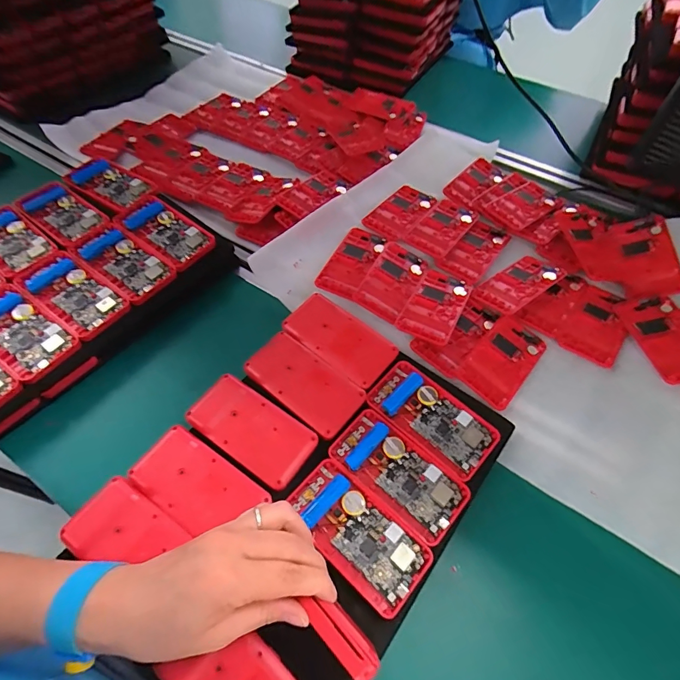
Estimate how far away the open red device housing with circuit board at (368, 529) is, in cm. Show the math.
Opposite edges: (304, 479), (415, 590)
Real span ≈ 13.5 cm
Apparent span = √((415 - 304)² + (590 - 479)²) = 157 px
Focal length ≈ 410 px
Distance from the camera = focal length × real span / apparent span = 410 × 13.5 / 157 = 35.3 cm
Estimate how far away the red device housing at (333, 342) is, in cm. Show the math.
Opposite edges: (297, 307), (384, 371)
Real span ≈ 11.8 cm
Apparent span = √((384 - 297)² + (371 - 307)²) = 108 px
Distance from the camera = focal length × real span / apparent span = 410 × 11.8 / 108 = 44.8 cm
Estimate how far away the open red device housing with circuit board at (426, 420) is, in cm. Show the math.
Opposite edges: (382, 377), (485, 460)
Real span ≈ 12.9 cm
Apparent span = √((485 - 382)² + (460 - 377)²) = 132 px
Distance from the camera = focal length × real span / apparent span = 410 × 12.9 / 132 = 40.1 cm
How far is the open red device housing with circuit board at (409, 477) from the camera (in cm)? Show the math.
Opposite edges: (349, 425), (455, 521)
Real span ≈ 13.2 cm
Apparent span = √((455 - 349)² + (521 - 425)²) = 143 px
Distance from the camera = focal length × real span / apparent span = 410 × 13.2 / 143 = 37.8 cm
